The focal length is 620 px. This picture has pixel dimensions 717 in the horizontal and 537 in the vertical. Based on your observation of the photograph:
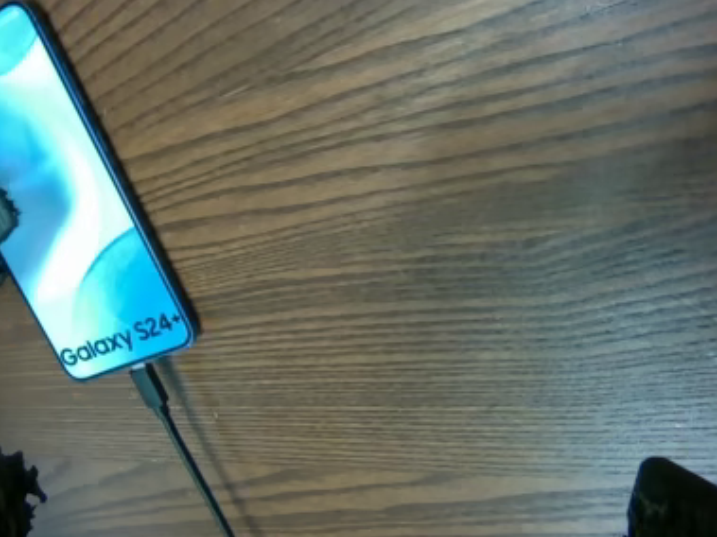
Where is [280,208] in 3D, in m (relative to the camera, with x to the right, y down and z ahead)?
(-0.029, -0.022, 0.228)

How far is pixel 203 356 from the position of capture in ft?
0.918

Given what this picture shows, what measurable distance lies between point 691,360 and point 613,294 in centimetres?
2.9

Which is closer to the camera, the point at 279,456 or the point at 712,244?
the point at 712,244

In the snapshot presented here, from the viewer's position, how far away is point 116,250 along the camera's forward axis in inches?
10.41

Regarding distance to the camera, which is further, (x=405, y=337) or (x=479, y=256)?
(x=405, y=337)

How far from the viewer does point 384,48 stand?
0.615ft

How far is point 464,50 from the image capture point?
6.98 inches

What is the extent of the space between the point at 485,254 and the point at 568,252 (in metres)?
0.026

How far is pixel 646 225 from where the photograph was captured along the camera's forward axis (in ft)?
0.575

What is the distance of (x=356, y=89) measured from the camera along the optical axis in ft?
0.645

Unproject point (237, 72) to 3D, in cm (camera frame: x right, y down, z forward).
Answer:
(-4.3, -6.9, 21.3)

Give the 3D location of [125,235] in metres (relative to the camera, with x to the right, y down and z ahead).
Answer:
(-0.100, -0.014, 0.258)

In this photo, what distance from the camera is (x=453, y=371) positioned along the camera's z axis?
22.4cm

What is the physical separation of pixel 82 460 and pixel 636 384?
0.319 meters

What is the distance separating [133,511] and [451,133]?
1.001 feet

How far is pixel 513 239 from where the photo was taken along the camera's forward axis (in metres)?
0.194

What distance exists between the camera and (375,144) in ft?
0.660

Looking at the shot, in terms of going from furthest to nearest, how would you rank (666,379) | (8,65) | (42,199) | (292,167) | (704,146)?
(42,199), (8,65), (292,167), (666,379), (704,146)

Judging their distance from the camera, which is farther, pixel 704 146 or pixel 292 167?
pixel 292 167

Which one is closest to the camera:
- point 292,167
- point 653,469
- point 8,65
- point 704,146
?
point 653,469

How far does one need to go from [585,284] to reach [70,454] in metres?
0.324

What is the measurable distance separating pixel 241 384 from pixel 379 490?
0.076 meters
